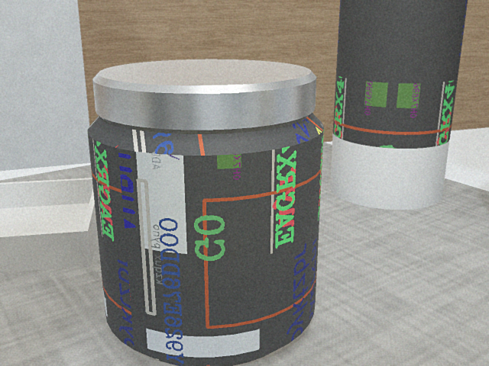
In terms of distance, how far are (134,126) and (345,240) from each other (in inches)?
6.43

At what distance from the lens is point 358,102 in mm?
326

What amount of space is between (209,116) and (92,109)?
8.345 feet

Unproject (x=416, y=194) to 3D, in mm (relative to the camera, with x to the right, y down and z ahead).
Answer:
(108, 7, 334)

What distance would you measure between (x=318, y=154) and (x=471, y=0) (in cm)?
305.3

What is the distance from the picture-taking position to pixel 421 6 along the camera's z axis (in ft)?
0.972

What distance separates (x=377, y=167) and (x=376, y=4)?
9.7 centimetres

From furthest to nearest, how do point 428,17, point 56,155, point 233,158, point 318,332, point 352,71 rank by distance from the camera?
point 56,155
point 352,71
point 428,17
point 318,332
point 233,158

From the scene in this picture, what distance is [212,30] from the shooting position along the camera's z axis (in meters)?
2.582

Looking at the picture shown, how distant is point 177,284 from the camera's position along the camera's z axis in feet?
0.572

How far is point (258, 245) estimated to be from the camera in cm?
17.3

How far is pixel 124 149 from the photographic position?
166 millimetres

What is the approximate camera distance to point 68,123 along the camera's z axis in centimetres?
128.0

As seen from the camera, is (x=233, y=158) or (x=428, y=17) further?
(x=428, y=17)

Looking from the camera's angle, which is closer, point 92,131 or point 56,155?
point 92,131

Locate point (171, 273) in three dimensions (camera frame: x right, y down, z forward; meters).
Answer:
(-0.024, 0.030, 0.173)

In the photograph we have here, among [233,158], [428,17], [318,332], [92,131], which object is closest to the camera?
[233,158]

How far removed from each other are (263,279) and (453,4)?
21.4 cm

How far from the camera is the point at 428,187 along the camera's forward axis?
1.102ft

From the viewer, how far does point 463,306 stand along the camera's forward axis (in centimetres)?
22.9

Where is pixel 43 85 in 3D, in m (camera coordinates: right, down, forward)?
(-0.467, -0.227, 1.236)

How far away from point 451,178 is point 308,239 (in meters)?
0.244

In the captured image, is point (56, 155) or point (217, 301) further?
point (56, 155)
